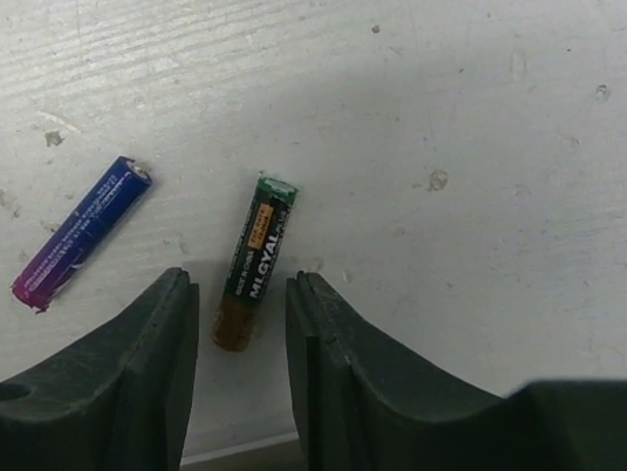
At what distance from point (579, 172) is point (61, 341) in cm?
13.7

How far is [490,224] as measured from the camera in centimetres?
15.2

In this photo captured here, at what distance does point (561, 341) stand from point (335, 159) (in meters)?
0.07

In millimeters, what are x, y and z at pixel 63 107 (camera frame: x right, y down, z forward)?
(-60, -31, 138)

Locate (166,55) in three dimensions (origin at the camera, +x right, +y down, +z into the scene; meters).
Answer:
(-0.035, -0.043, 0.137)

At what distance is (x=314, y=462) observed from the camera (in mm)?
101

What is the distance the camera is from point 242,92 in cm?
14.0

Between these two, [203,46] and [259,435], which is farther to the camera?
[259,435]

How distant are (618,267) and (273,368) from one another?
0.297 ft

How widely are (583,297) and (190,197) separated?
0.10 m

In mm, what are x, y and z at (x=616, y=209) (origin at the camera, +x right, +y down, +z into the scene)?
(74, -7, 154)

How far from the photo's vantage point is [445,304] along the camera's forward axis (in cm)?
15.6

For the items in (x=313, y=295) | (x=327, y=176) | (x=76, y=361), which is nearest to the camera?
(x=76, y=361)

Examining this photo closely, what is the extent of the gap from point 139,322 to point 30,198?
61 millimetres

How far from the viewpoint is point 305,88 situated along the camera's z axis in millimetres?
141

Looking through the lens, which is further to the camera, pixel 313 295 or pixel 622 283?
pixel 622 283

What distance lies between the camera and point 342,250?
15.1cm

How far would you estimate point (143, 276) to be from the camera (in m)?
0.15

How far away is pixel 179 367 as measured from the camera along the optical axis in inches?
4.69

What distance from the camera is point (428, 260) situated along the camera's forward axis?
0.15 meters

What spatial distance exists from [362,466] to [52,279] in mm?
101

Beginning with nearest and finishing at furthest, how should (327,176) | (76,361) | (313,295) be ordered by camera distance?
(76,361)
(313,295)
(327,176)

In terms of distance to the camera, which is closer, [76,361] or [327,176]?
[76,361]
